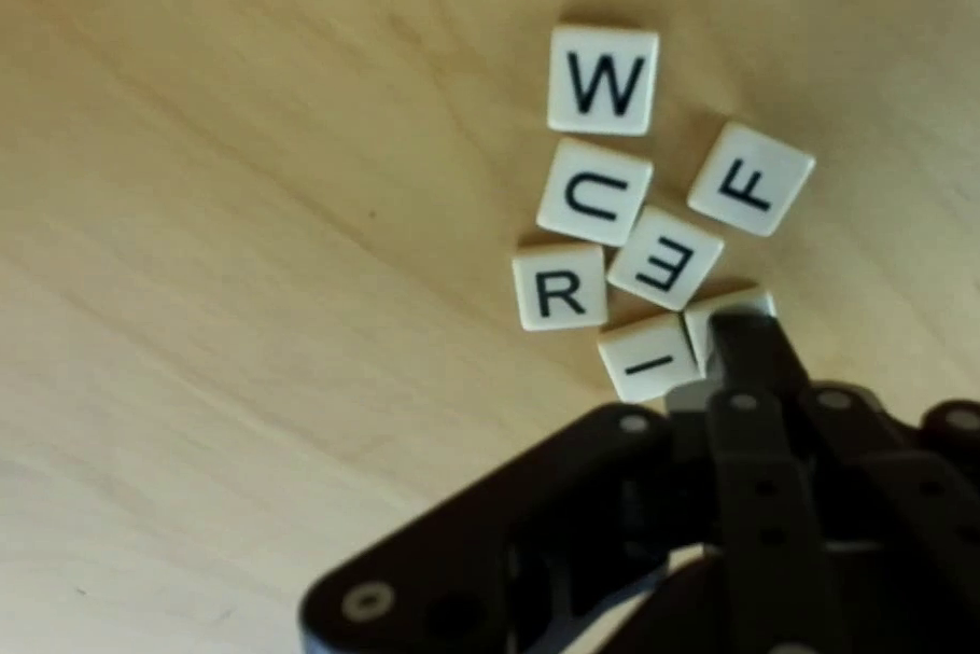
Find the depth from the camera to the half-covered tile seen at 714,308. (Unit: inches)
6.6 in.
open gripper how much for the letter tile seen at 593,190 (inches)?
About 0.7 in across.
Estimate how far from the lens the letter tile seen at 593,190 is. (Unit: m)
Somewhere near 0.151 m.
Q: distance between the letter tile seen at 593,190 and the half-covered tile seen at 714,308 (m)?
They're about 0.039 m apart.
